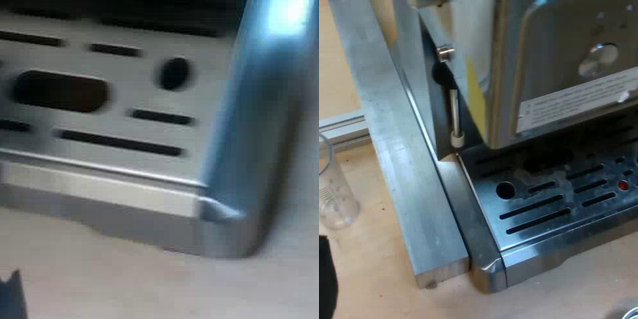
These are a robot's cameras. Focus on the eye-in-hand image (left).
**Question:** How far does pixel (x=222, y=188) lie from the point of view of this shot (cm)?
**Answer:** Pixel (x=222, y=188) sits about 35.7 cm away.

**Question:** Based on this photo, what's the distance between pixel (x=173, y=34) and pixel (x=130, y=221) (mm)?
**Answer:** About 95 mm, straight-line.

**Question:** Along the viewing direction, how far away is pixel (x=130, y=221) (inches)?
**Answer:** 15.1 in from the camera.

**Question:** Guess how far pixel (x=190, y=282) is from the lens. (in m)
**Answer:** The depth is 0.402 m.

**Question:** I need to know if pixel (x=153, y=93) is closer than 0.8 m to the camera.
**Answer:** yes

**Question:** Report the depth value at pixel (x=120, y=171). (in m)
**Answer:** I'd say 0.370 m.

